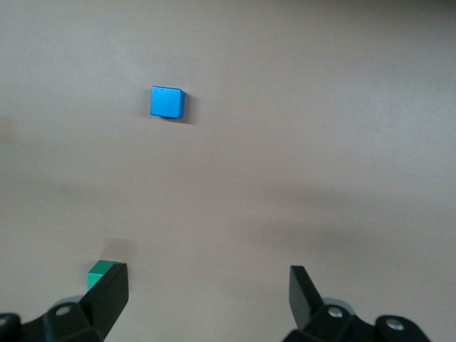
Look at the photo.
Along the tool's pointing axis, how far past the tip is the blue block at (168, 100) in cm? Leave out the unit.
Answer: 31.9
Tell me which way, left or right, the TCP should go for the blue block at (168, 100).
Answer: left
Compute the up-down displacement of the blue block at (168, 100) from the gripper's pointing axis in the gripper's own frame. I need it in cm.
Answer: up: 14.5
